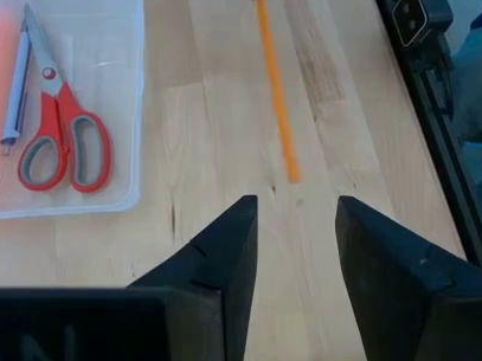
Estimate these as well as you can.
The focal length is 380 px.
Suppose a check flags an error unless the scissors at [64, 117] sits right of the gripper from the camera's view. Would the check pass? no
Which side should I shove the scissors from, left or right, so it slides out of the frame across the more distant side edge? left
